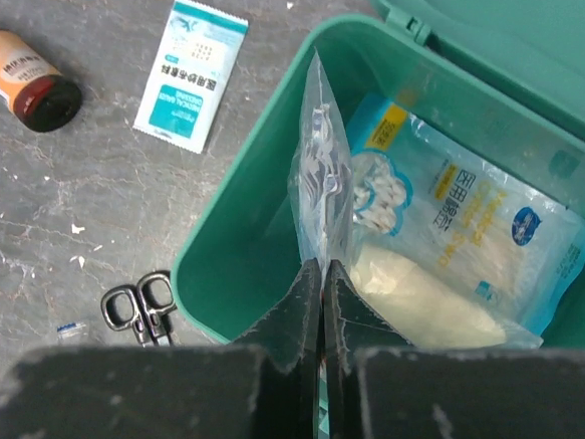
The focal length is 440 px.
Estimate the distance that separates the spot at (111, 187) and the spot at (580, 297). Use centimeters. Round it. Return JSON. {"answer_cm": 34}
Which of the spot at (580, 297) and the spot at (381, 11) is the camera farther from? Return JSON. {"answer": "spot at (580, 297)"}
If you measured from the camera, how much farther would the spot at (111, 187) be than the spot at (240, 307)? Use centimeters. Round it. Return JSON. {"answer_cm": 11}
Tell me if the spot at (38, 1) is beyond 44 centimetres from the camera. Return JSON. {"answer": false}
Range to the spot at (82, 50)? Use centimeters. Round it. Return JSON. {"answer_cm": 34}
